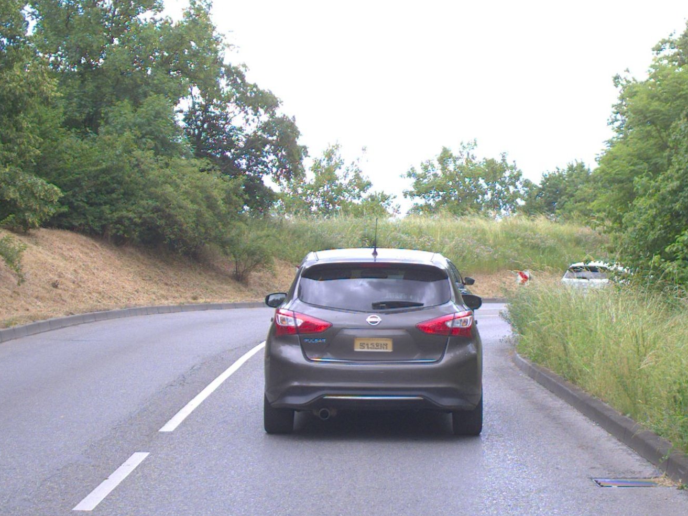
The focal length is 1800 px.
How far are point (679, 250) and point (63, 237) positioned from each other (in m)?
21.3

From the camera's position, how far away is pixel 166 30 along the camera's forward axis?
52922 mm

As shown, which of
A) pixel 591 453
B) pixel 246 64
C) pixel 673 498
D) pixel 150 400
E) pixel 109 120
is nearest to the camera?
pixel 673 498

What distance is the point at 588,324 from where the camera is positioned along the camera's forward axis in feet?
67.5

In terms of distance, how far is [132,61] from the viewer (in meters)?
51.9

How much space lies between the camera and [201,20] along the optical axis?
57884 millimetres

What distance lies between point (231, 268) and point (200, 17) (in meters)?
8.02

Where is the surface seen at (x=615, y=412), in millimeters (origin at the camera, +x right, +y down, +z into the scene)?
(2394, 1349, 15791)

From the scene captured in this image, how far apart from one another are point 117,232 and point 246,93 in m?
8.60

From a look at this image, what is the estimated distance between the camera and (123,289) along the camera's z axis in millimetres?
42887

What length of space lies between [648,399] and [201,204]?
3458cm

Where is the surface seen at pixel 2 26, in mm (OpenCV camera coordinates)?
(-6975, -4700, 36778)

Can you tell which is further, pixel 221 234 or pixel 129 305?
pixel 221 234

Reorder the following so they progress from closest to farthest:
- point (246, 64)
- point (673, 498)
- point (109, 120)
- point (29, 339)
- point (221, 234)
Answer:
point (673, 498) → point (29, 339) → point (221, 234) → point (109, 120) → point (246, 64)

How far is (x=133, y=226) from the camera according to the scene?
4828cm

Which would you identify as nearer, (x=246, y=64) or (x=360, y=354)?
(x=360, y=354)

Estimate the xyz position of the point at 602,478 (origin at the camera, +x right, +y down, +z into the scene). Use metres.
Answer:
(1.74, 1.47, 12.06)

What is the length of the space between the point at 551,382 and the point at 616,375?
3.66 metres

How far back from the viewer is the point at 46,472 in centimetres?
1210

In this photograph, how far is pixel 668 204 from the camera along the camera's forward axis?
27.5 m

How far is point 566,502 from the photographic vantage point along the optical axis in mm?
10960

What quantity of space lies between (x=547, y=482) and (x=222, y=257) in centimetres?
4083

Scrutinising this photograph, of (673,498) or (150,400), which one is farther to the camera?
(150,400)
